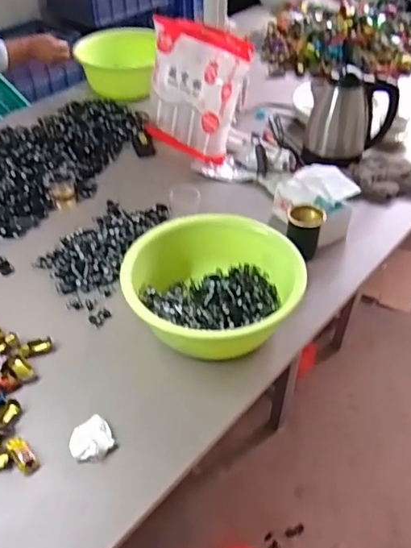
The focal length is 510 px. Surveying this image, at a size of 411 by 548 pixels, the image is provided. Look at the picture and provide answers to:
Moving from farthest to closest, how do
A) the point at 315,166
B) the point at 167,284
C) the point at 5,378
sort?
the point at 315,166 → the point at 167,284 → the point at 5,378

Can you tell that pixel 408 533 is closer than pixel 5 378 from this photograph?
No

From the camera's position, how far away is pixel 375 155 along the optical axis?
54.14 inches

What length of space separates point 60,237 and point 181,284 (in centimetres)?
31.6

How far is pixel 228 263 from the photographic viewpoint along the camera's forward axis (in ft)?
3.468

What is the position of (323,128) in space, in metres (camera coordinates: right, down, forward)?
(0.296, -0.358, 1.365)

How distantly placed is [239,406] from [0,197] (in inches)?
29.94

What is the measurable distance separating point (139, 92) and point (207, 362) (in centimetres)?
131.8

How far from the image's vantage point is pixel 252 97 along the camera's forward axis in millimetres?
1747

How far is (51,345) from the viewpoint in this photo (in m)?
0.926

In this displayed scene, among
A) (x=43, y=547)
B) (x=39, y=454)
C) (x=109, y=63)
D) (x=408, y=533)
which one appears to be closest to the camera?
(x=43, y=547)

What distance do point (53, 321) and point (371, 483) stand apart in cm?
106.6

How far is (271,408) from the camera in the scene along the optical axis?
5.026 feet

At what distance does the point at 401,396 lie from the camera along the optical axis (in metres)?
1.645

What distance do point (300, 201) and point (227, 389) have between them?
1.606 feet

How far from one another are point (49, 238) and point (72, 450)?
54.7cm

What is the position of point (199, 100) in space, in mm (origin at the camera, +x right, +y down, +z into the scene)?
(-18, -422, 1343)

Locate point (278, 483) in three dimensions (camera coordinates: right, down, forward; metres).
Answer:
(0.220, 0.633, 1.470)

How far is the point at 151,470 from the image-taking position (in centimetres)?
75.3

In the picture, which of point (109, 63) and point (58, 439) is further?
point (109, 63)

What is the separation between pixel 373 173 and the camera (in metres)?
1.332

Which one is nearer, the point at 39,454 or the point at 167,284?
the point at 39,454

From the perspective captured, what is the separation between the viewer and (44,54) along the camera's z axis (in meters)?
1.569
